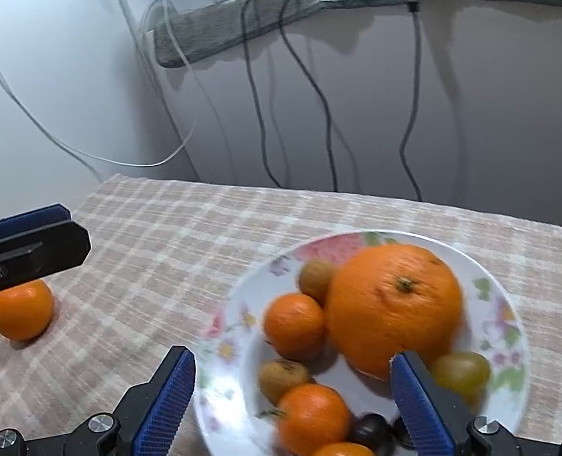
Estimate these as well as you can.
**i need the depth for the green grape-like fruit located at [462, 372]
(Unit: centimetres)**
13 cm

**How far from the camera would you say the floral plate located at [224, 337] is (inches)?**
8 in

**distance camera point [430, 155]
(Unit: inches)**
17 in

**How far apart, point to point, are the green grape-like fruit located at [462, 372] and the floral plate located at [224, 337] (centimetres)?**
13 cm

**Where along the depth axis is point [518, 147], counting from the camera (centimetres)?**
36 cm

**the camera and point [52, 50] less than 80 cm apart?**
Yes

